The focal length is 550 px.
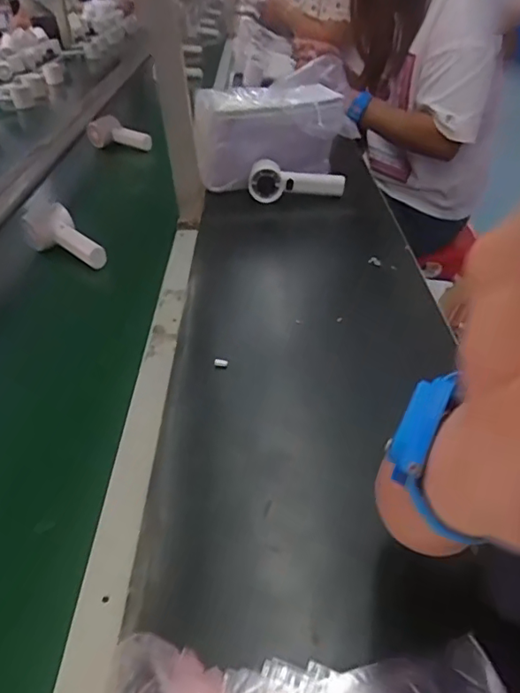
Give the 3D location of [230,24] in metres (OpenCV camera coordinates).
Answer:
(-0.117, -1.268, 2.158)

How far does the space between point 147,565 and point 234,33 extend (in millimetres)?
2192

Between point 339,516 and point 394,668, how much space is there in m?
0.116

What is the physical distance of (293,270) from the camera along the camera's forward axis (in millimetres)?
821

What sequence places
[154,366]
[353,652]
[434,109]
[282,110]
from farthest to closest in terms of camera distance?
[434,109], [282,110], [154,366], [353,652]

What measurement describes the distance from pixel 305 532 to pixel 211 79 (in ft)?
5.104

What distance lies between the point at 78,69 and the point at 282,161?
1.448m

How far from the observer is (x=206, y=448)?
0.484 metres

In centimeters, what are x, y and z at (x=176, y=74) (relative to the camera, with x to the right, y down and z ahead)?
(-10.8, -35.2, 70.9)

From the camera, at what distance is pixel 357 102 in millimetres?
1003

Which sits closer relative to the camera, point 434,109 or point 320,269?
point 320,269

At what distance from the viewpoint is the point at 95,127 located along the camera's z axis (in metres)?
1.130

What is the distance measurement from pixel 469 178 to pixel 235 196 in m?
0.511

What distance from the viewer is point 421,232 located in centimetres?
121.8

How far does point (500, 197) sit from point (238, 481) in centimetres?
102.8

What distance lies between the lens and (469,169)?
107.7cm

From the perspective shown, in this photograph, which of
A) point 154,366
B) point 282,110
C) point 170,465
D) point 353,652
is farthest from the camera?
point 282,110

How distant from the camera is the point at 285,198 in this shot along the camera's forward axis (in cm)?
87.9

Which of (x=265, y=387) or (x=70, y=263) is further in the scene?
(x=70, y=263)

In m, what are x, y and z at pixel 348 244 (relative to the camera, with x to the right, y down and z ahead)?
(0.141, -0.163, 0.873)

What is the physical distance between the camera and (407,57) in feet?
3.405

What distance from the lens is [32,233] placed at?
773mm

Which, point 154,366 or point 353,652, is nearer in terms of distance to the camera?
point 353,652
